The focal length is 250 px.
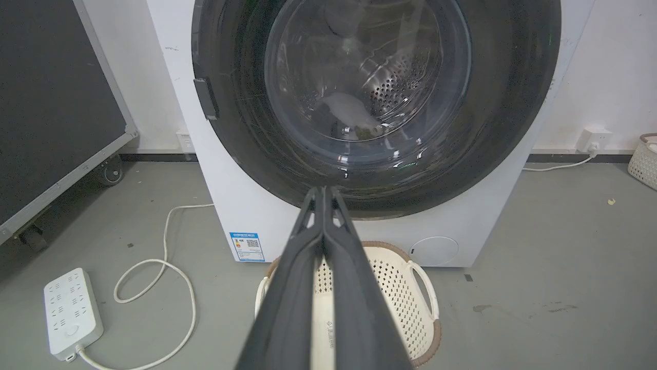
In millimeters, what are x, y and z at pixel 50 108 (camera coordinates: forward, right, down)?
(728, -857, -223)

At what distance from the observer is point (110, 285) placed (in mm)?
654

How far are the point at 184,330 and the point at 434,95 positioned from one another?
2.323 feet

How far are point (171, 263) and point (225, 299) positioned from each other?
0.734 ft

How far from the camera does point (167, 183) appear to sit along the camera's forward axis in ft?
3.382

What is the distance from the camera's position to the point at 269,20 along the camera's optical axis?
344 mm

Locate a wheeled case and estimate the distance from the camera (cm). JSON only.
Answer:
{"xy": [56, 103], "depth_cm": 74.6}

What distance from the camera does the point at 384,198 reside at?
456 millimetres

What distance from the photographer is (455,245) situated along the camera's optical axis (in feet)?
1.903

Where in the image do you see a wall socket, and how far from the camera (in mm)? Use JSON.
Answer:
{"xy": [593, 139], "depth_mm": 946}

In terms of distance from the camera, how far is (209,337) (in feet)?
1.770

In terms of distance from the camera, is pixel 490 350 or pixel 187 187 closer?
pixel 490 350

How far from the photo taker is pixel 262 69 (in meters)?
0.382

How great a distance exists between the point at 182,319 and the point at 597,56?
4.922 ft

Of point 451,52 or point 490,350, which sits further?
point 490,350

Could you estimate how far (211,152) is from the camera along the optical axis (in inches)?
18.34

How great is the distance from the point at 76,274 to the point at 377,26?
944mm

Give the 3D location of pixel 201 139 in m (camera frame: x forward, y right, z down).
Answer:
(0.450, -0.226, -0.073)

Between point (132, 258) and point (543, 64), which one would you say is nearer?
point (543, 64)
